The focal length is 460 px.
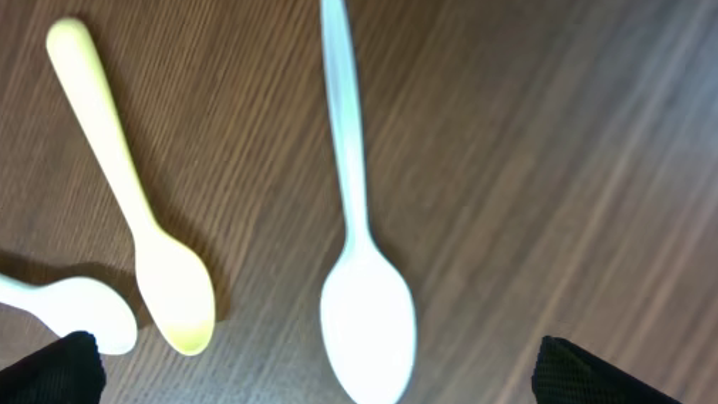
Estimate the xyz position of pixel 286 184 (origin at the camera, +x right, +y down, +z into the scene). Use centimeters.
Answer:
(-3.2, -0.8, 19.7)

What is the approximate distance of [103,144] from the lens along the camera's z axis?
19.7 cm

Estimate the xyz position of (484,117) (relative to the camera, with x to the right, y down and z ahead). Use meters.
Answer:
(0.049, -0.034, 0.188)

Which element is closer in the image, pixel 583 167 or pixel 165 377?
pixel 583 167

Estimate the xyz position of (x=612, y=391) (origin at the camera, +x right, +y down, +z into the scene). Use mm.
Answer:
(39, 29, 76)

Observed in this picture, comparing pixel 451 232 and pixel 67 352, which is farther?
pixel 451 232

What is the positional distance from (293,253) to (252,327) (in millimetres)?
39

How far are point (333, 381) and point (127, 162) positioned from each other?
133 millimetres

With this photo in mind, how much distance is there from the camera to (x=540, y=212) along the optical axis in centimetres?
18.9

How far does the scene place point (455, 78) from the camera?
0.187 m

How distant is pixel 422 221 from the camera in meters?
0.193

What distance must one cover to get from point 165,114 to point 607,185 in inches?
7.33

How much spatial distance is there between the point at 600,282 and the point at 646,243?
0.072 feet

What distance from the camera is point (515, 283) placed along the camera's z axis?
0.629ft

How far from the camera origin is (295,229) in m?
0.199

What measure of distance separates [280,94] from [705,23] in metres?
0.162

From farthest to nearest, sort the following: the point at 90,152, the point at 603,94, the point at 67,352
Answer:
the point at 90,152
the point at 603,94
the point at 67,352

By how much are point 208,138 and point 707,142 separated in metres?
0.196

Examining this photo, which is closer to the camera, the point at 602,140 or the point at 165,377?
the point at 602,140

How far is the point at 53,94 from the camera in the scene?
20.5 centimetres

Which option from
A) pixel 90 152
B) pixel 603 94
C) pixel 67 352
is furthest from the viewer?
pixel 90 152

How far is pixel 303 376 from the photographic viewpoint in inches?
8.02

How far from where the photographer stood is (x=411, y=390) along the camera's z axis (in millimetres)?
199
